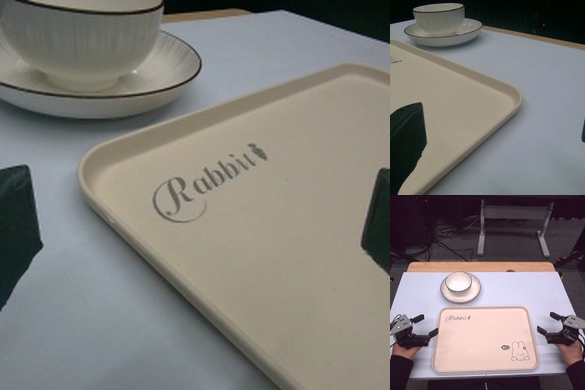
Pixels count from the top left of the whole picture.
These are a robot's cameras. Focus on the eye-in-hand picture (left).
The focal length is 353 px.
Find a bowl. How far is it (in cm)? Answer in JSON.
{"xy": [78, 41], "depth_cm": 20.9}
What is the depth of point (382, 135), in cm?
28.3
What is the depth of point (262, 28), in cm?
53.0
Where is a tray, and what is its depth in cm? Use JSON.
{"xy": [317, 204], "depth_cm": 19.9}
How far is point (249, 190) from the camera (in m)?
0.20
